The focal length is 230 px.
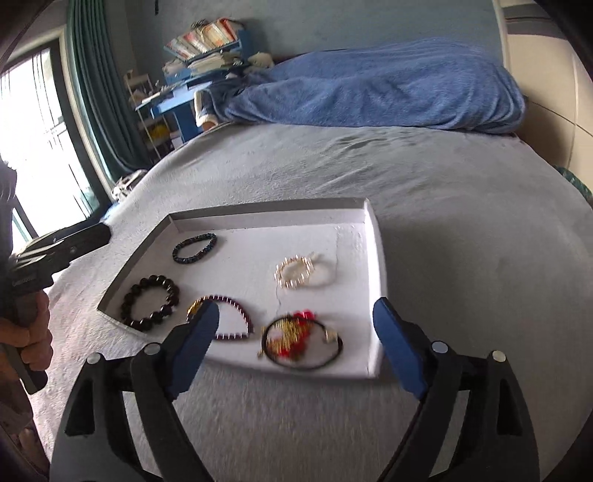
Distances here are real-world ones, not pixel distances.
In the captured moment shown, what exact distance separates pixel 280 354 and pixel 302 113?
33.36 inches

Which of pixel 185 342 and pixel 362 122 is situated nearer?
pixel 185 342

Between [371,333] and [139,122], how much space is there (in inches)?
92.56

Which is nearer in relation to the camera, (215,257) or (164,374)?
(164,374)

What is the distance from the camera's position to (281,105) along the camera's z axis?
0.796m

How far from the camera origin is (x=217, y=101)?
2.752ft

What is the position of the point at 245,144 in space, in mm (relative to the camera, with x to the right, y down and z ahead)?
(-150, -308, 655)

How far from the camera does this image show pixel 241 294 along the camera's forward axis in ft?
0.728

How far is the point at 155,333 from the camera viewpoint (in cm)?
19.6

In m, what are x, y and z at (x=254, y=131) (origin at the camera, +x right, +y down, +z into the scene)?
(-0.150, -0.428, 0.790)

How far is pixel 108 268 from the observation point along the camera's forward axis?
304 millimetres

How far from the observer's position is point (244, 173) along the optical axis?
0.471 meters

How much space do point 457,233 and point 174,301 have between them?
340 mm

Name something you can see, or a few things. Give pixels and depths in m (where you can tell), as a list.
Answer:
- gold clasp (195, 306)
- round gold-and-pearl hair clip (296, 272): 0.228 m

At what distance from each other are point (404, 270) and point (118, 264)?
0.424 m

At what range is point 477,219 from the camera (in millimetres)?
239

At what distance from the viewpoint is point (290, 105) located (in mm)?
787

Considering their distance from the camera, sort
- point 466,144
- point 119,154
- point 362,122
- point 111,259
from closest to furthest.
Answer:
point 111,259 < point 466,144 < point 362,122 < point 119,154
